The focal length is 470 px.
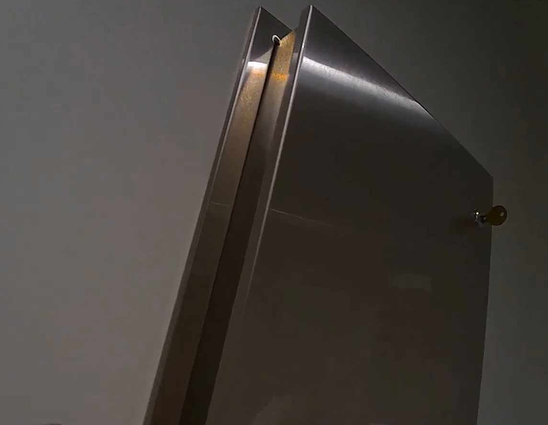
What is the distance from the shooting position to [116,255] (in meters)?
0.297

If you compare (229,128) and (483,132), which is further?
(483,132)

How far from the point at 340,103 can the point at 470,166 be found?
206 mm

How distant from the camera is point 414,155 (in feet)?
1.487

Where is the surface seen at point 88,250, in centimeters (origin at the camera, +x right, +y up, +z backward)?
(-11.7, -2.1, -28.5)

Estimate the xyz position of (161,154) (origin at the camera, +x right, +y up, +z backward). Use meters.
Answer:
(-0.080, 0.044, -0.340)

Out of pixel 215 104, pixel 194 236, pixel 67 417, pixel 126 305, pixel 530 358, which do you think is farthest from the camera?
pixel 530 358

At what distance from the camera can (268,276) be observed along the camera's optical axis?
305mm

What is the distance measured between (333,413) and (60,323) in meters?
0.196

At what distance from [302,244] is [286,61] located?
15.4 cm

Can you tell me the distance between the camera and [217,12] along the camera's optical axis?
16.20 inches

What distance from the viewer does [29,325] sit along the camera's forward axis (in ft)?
0.816

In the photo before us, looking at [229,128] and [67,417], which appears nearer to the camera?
[67,417]

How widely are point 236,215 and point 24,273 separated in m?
0.147

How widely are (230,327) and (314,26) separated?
0.258 meters

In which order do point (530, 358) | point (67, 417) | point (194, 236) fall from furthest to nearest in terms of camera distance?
1. point (530, 358)
2. point (194, 236)
3. point (67, 417)

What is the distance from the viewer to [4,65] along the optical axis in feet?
0.919

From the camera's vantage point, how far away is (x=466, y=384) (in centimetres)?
43.3

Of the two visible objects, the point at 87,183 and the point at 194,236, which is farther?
the point at 194,236

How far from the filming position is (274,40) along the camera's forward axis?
435mm

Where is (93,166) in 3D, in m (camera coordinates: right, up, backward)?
(-0.117, 0.033, -0.303)

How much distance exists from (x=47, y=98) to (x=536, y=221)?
2.249ft

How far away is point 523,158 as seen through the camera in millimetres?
749
